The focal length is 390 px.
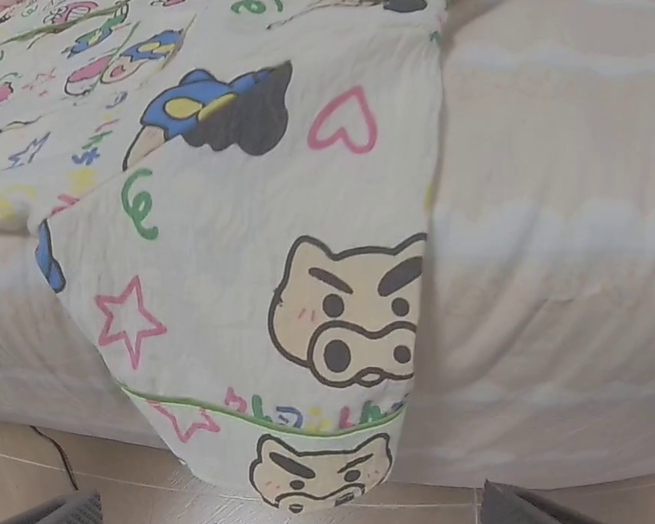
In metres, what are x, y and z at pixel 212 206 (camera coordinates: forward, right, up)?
(0.112, -0.033, 0.017)

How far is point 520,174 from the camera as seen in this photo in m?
0.112

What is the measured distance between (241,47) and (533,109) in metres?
0.103

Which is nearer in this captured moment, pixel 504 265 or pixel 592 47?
pixel 504 265

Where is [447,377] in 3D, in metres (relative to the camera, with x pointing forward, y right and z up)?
(0.139, 0.045, -0.041)

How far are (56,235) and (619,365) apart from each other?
205 mm

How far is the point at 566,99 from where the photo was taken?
0.125 metres

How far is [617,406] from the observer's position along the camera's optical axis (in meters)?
0.150

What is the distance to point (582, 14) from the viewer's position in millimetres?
161

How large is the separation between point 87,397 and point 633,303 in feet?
0.796

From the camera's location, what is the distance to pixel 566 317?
0.384 feet

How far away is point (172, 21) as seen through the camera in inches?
7.72

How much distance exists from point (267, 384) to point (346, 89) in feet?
0.294

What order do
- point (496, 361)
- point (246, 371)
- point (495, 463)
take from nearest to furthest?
point (246, 371) < point (496, 361) < point (495, 463)

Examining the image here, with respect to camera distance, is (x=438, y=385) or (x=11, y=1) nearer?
(x=438, y=385)

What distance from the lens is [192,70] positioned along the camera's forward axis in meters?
0.132

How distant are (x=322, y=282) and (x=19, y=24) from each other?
1.478ft

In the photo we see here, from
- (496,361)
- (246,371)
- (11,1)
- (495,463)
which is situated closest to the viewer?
(246,371)

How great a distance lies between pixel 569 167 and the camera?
0.112 metres

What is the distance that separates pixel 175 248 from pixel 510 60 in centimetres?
13.8

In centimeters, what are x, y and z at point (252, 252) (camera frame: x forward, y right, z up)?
(11.0, -2.1, 0.3)

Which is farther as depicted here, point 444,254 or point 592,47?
point 592,47

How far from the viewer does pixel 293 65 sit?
0.119 metres
